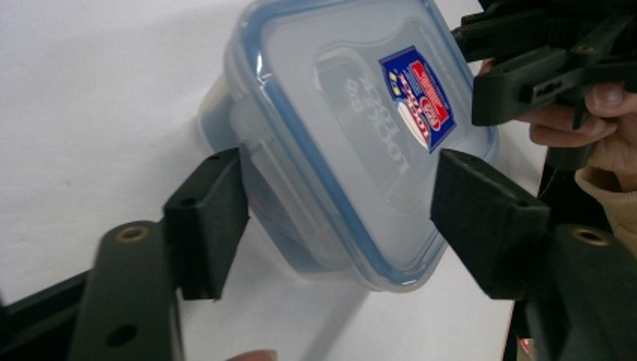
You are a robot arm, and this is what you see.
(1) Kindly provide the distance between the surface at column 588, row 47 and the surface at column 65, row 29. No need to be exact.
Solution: approx. 20 cm
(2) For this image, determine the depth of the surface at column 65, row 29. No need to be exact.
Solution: approx. 11 cm
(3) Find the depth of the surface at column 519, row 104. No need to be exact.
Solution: approx. 14 cm
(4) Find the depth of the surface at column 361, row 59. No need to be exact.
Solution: approx. 11 cm
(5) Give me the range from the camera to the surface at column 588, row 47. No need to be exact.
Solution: approx. 14 cm
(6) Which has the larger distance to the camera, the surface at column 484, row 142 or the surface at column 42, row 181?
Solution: the surface at column 484, row 142
